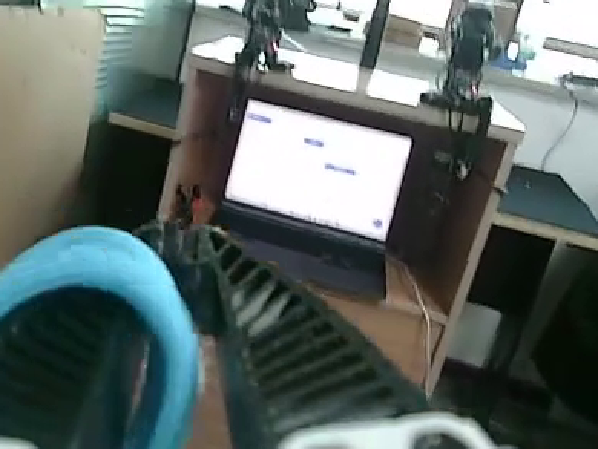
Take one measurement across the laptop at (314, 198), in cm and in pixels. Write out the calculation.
True size ≈ 31.9 cm
Edge pixels: (229, 178), (392, 217)
Apparent size = sqrt((392 - 229)^2 + (217 - 178)^2) = 168 px
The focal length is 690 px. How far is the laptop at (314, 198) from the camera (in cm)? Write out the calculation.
Distance from the camera = focal length * true size / apparent size = 690 * 31.9 / 168 = 131.0 cm
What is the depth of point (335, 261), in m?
1.227
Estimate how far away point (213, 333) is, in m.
0.118
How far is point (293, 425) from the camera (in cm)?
8.2
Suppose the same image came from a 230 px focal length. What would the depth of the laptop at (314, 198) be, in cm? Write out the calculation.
Distance from the camera = focal length * true size / apparent size = 230 * 31.9 / 168 = 43.7 cm
